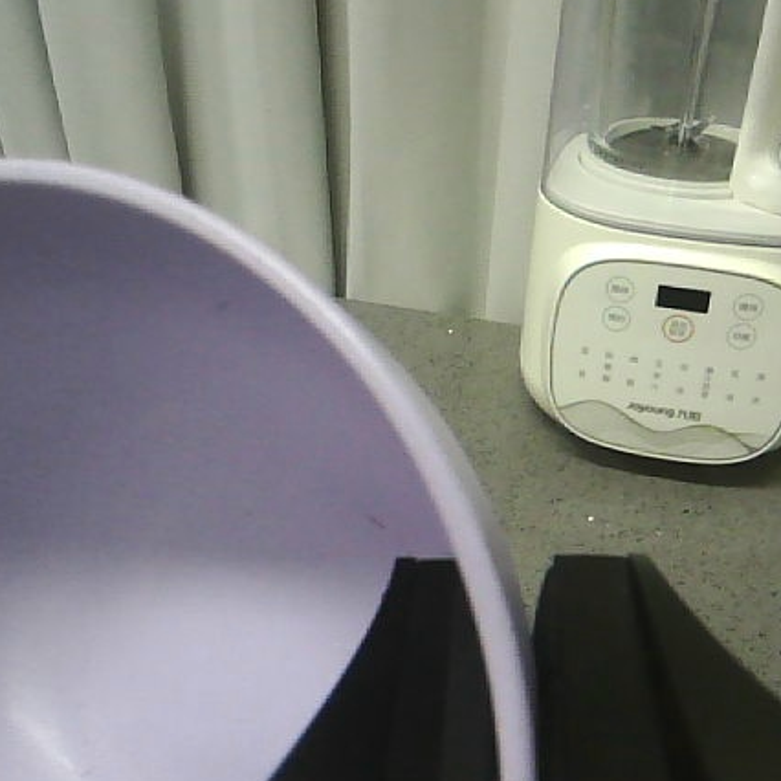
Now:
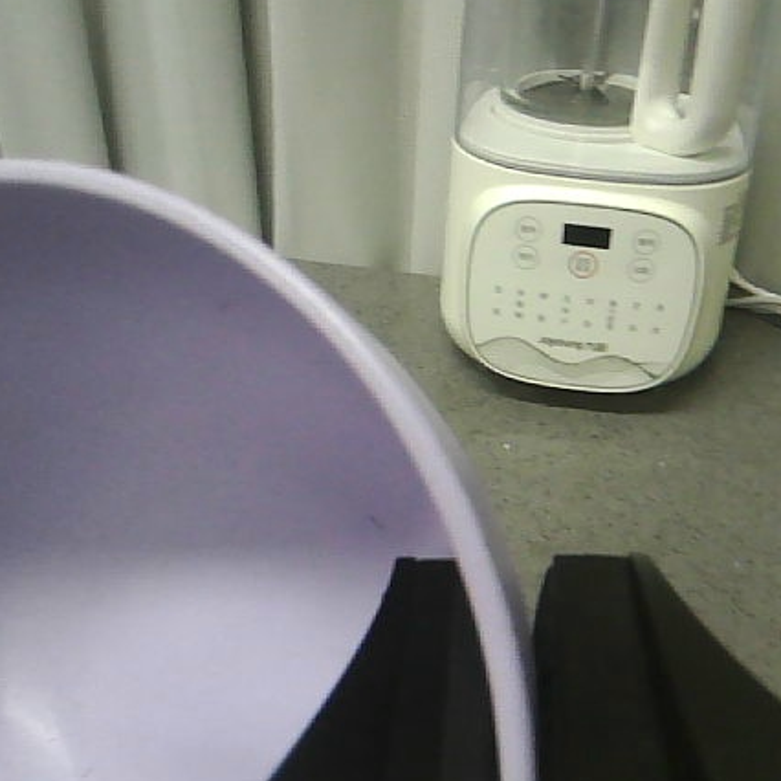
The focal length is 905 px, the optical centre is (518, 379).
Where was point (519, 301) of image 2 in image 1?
[607, 364]
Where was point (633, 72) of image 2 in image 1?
[734, 123]
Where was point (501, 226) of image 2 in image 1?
[590, 285]
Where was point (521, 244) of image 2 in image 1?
[611, 305]
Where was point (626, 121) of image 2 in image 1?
[726, 177]
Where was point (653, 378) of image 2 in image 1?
[751, 451]
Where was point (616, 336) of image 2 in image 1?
[712, 405]
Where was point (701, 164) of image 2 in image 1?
out of view
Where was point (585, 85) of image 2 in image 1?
[683, 136]
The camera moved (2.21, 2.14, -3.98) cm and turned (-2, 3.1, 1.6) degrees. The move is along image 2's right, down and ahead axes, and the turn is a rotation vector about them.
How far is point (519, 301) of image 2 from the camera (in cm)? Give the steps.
In image 1: (607, 364)
Lens distortion: small
With the camera's turn undone = (607, 364) rotated by (2, -3.1, -1.6) degrees = (557, 331)
Disparity in x = 557 - 519 = 38 px
Pixels from centre = 557 - 518 = 39 px
Depth = (focal length * move right - pixels from centre * move ahead) / disparity = (905 * 2.21 - 39 * (-3.98)) / 38 = (2000.05 - (-155.22)) / 38 = 2155.27 / 38 = 56.7 cm
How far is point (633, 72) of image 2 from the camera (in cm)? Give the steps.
In image 1: (734, 123)
Lens distortion: small
With the camera's turn undone = (734, 123) rotated by (2, -3.1, -1.6) degrees = (677, 86)
Disparity in x = 677 - 633 = 44 px
Pixels from centre = 677 - 518 = 159 px
Depth = (focal length * move right - pixels from centre * move ahead) / disparity = (905 * 2.21 - 159 * (-3.98)) / 44 = (2000.05 - (-632.82)) / 44 = 2632.87 / 44 = 59.8 cm
